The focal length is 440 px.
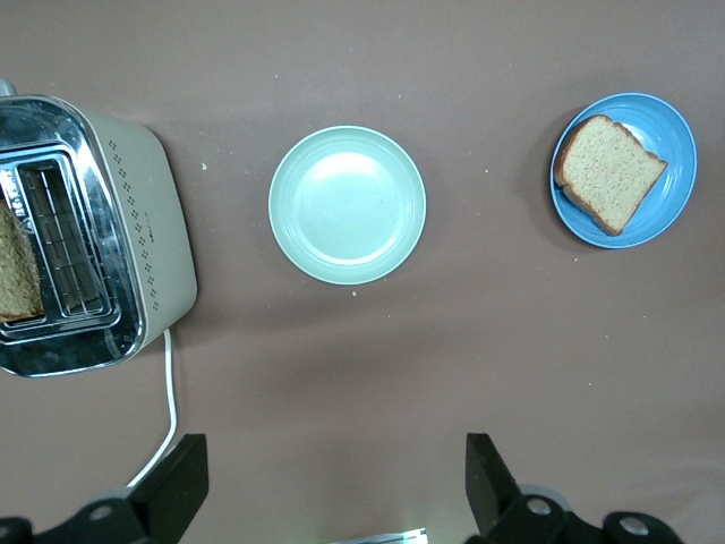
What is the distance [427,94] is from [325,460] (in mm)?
530

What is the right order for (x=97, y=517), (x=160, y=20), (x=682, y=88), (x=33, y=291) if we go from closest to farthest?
1. (x=97, y=517)
2. (x=33, y=291)
3. (x=160, y=20)
4. (x=682, y=88)

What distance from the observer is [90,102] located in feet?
1.747

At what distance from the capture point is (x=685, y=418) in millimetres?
670

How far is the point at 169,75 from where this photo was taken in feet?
1.747

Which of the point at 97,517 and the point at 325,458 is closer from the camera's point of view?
the point at 97,517

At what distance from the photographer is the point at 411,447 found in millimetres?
650

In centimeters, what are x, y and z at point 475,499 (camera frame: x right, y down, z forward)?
(3.4, 6.9, 13.6)

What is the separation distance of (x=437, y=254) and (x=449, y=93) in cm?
20.7

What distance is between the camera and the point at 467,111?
1.847ft

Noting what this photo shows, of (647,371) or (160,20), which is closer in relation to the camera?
(160,20)

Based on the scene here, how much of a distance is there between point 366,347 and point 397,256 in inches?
5.40

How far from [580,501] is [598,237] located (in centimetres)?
42.1

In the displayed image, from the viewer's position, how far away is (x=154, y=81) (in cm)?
53.3

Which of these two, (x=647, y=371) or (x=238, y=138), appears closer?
(x=238, y=138)

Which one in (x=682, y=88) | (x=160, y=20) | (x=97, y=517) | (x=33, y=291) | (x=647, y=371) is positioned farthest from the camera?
(x=647, y=371)

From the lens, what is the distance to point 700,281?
62.7cm

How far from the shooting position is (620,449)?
67.4 cm

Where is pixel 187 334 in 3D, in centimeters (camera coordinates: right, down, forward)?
(-24.4, 7.9, 59.6)

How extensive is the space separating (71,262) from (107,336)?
0.249 ft

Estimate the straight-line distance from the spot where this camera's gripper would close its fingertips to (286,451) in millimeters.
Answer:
524

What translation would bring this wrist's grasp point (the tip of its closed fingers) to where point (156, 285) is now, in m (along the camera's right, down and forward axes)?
(-0.204, -0.054, 0.283)

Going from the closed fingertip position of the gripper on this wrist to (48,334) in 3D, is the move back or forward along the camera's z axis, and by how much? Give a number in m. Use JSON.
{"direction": "forward", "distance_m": 0.237}

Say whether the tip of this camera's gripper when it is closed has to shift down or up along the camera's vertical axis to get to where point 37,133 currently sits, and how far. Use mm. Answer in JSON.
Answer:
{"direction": "up", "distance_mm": 183}

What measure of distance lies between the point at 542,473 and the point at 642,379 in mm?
208

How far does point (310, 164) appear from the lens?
554 millimetres

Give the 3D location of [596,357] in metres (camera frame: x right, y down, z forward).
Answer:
(0.338, 0.119, 0.641)
